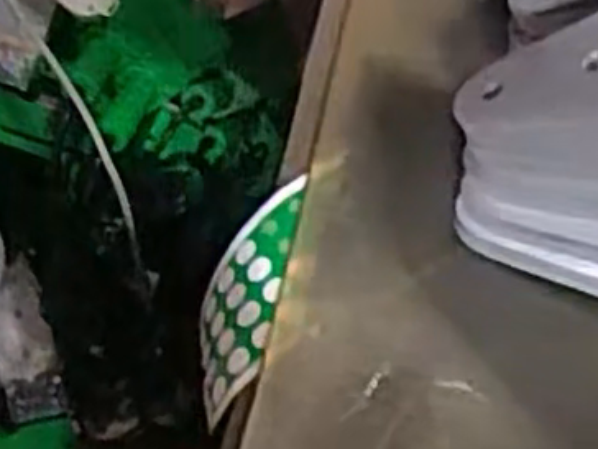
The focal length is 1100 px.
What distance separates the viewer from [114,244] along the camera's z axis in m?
1.063

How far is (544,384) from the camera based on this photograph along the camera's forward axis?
37.2cm

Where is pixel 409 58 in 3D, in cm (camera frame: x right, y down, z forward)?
(4.4, -6.7, 44.5)

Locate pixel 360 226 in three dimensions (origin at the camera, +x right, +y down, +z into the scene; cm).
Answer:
(2.2, 0.1, 40.4)

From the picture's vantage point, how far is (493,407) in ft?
1.203

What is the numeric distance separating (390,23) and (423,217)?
0.095 m

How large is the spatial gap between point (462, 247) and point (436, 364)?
5.1 centimetres

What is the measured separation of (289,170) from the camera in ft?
1.395

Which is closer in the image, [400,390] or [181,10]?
[400,390]

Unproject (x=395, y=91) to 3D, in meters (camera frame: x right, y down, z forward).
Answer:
(0.038, -0.053, 0.438)

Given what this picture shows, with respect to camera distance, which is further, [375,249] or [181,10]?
[181,10]

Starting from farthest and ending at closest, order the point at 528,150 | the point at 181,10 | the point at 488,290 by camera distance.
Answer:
the point at 181,10 > the point at 488,290 > the point at 528,150

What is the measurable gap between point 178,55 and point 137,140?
0.096 m

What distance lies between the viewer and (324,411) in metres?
0.364

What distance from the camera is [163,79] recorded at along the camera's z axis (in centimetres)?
101.1

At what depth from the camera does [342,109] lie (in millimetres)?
441

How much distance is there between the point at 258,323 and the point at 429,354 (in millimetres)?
60

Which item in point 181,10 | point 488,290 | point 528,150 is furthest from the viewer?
point 181,10

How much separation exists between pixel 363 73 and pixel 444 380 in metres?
0.137

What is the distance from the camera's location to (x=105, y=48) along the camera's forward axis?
99.8 cm

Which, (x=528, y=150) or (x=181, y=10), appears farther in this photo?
(x=181, y=10)

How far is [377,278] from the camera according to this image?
38.8 centimetres

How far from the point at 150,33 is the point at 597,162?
2.339 ft
